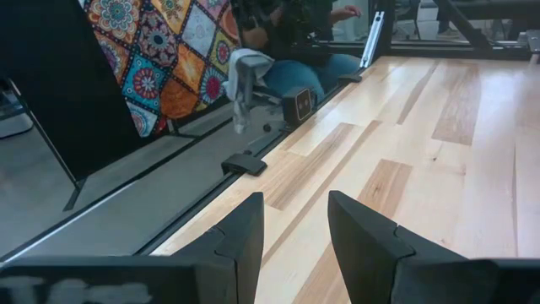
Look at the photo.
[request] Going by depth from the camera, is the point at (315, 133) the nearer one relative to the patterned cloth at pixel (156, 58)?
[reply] yes
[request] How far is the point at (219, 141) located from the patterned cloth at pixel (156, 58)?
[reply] 0.74 m
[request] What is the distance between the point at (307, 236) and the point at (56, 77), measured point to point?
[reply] 1.75 m
